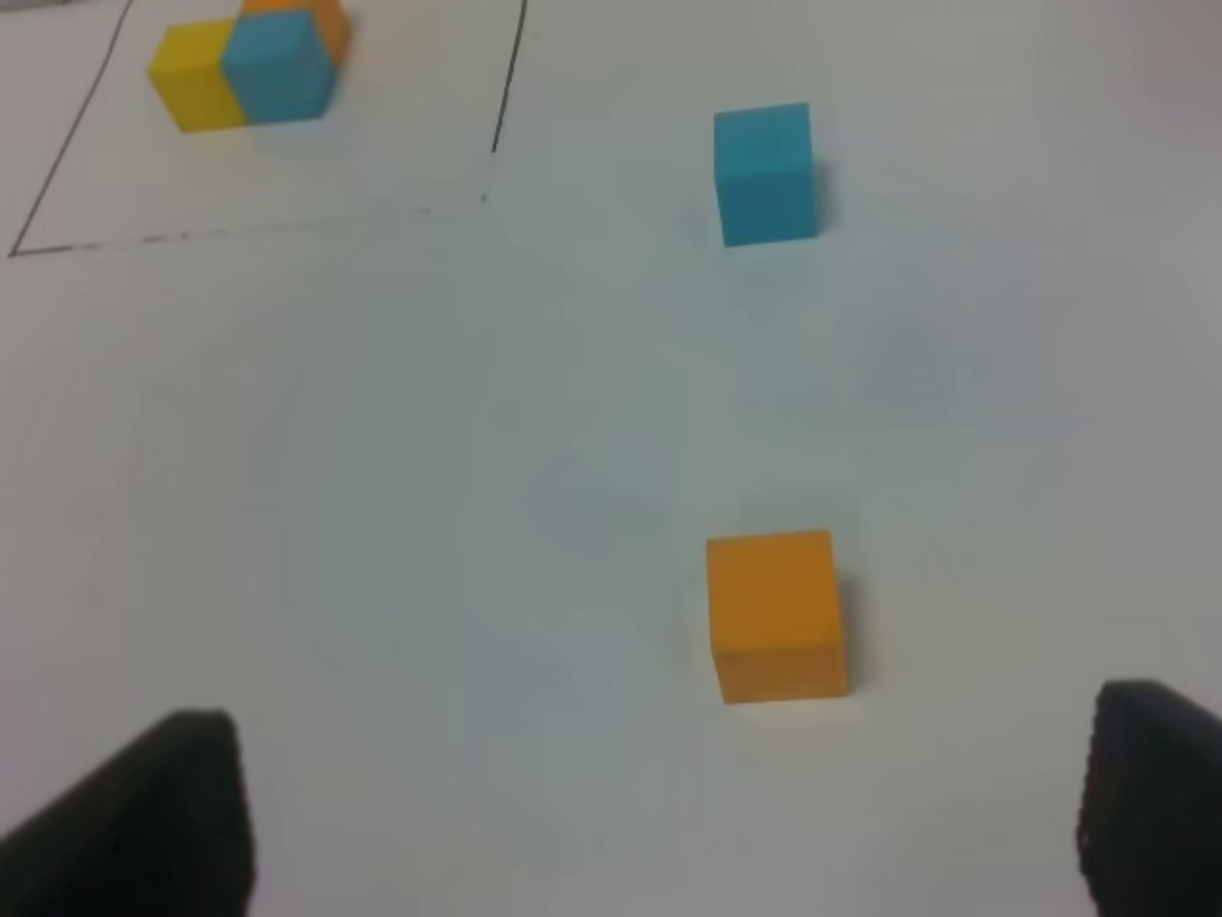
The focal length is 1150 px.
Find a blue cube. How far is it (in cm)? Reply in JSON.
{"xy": [764, 172], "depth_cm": 46.8}
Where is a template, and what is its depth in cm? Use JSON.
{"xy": [251, 63], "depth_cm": 59.5}
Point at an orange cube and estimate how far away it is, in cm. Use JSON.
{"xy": [778, 612], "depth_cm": 35.4}
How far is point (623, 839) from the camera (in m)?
0.354
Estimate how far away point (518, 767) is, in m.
0.375
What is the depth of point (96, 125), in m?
0.661
